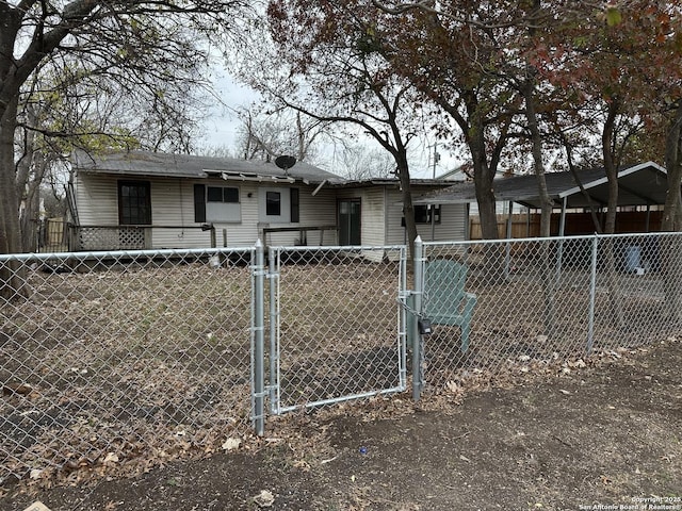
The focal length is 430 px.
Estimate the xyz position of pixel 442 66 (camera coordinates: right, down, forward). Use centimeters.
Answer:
(162, -301, 684)

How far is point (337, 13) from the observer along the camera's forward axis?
7984 mm

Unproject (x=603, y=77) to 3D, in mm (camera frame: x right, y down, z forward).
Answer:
(2879, -1956, 4707)

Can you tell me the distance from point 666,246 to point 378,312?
12.3 feet

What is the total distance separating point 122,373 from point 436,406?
2.71 metres

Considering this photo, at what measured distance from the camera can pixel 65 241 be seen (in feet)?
44.7

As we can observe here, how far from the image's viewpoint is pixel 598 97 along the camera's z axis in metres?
6.39

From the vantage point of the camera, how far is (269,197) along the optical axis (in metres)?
14.2

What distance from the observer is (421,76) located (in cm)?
753

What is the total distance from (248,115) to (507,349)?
8.71 meters

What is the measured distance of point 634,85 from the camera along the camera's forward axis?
4676 mm

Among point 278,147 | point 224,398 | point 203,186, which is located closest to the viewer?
point 224,398

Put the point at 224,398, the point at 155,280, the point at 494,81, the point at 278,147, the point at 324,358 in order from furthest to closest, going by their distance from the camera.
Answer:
the point at 278,147, the point at 155,280, the point at 494,81, the point at 324,358, the point at 224,398

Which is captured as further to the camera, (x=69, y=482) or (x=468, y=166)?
(x=468, y=166)

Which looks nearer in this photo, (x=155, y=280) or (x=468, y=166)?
(x=155, y=280)

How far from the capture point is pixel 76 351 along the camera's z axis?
4.42 meters

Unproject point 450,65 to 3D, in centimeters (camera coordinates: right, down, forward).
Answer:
(169, -294, 664)

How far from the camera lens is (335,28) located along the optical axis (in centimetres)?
839

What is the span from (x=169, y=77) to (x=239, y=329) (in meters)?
3.78

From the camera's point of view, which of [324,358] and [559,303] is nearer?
[324,358]

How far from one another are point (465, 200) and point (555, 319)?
711 cm

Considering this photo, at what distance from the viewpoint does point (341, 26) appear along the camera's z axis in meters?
8.40

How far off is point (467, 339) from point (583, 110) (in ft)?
21.7
